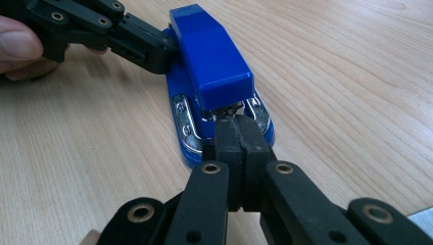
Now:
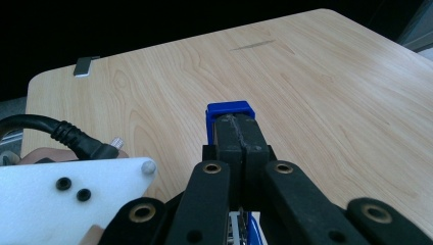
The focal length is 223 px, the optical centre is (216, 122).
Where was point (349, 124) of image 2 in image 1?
out of view
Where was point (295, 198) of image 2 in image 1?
on the gripper
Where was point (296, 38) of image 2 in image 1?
out of view
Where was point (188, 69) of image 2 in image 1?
out of view
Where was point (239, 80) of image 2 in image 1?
out of view
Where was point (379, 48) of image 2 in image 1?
out of view
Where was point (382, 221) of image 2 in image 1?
on the gripper
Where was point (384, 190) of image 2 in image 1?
out of view
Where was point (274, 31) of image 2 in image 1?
out of view
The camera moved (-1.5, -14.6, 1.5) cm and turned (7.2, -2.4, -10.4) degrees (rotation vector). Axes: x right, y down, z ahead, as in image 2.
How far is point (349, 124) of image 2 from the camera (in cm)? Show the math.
Same point in image 1: out of view, so can't triangulate
Depth: about 27.4 cm
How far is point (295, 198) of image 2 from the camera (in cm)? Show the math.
Same point in image 1: it moves with the camera, so can't triangulate
Depth: about 5.8 cm
